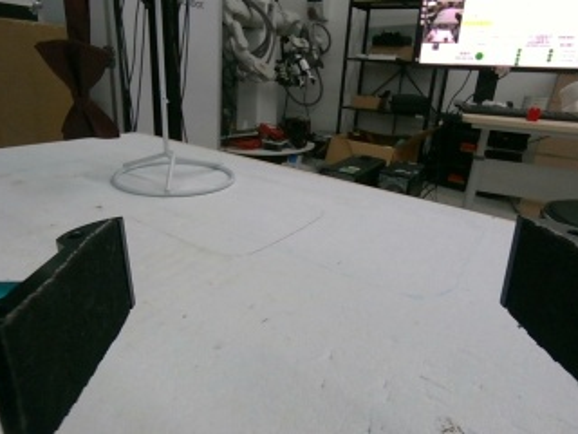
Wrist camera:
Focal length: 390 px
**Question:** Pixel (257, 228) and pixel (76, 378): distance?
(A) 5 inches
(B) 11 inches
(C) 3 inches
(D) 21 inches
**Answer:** (B)

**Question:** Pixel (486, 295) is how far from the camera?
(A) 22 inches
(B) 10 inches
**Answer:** (B)

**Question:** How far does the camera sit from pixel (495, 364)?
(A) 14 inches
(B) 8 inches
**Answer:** (B)

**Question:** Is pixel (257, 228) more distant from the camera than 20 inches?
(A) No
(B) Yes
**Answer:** (A)

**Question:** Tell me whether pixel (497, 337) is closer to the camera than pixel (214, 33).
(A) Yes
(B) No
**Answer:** (A)

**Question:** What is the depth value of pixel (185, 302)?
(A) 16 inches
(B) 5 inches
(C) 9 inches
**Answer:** (C)

